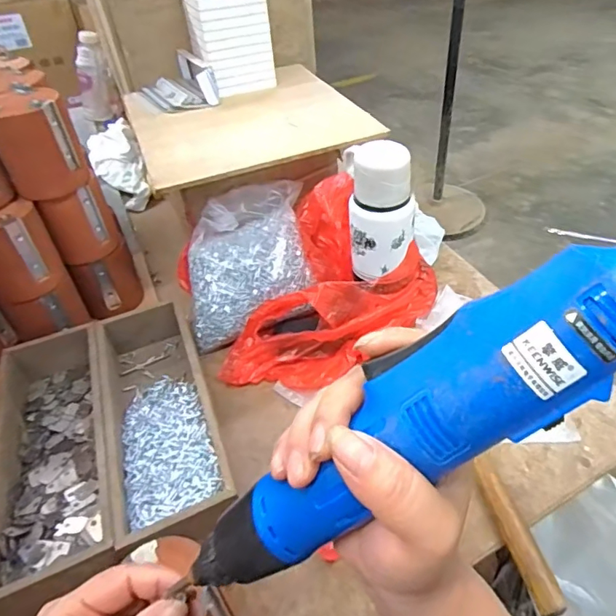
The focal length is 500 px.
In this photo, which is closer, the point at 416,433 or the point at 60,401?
the point at 416,433

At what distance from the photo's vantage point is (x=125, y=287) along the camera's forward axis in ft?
2.25

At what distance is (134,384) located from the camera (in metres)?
0.61

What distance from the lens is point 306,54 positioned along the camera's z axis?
0.88m

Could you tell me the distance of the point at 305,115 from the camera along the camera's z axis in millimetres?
672

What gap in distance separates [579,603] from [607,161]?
6.753ft

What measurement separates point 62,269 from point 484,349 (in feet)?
1.82

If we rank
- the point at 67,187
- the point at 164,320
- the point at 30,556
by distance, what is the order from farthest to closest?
the point at 164,320 → the point at 67,187 → the point at 30,556

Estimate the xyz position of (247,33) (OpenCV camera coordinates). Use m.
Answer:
(-0.087, -0.411, 0.712)

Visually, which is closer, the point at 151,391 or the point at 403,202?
the point at 403,202

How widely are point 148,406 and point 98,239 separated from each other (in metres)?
0.22

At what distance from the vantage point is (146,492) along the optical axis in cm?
48.1

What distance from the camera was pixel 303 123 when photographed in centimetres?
65.8

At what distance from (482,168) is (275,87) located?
162.1 cm

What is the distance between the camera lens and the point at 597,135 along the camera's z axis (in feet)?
7.32

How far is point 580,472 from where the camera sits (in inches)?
19.77

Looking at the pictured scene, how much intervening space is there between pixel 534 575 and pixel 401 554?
1.031 ft

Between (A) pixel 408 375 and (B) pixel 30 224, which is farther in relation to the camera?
(B) pixel 30 224

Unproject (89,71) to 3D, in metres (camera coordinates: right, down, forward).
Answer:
(-0.458, -0.506, 1.054)

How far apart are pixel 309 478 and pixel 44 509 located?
379mm

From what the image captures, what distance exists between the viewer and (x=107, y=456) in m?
0.48

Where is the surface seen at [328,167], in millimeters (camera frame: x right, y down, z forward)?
(32, -201, 685)

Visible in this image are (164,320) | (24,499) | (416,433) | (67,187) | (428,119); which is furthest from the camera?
(428,119)
